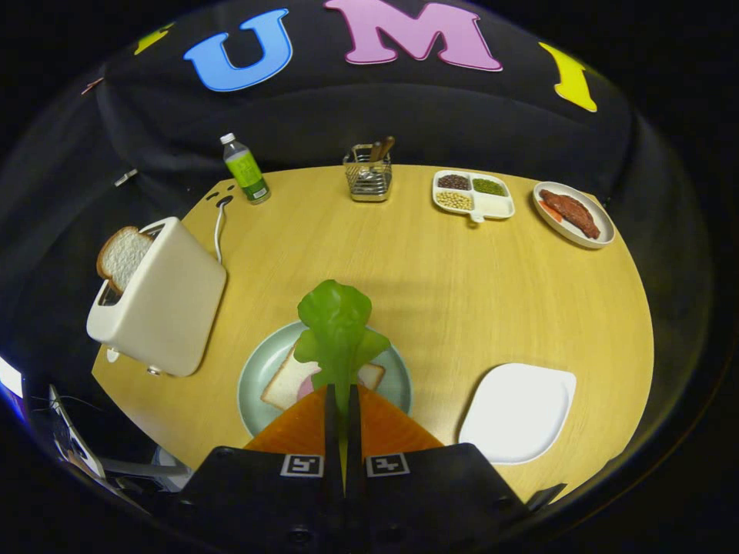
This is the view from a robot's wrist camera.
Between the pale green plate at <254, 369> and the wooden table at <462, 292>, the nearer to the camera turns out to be the pale green plate.
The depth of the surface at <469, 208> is 42.3 centimeters.
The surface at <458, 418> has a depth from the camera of 22.5 centimeters.
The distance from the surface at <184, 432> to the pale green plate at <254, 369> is 19.2 centimeters.
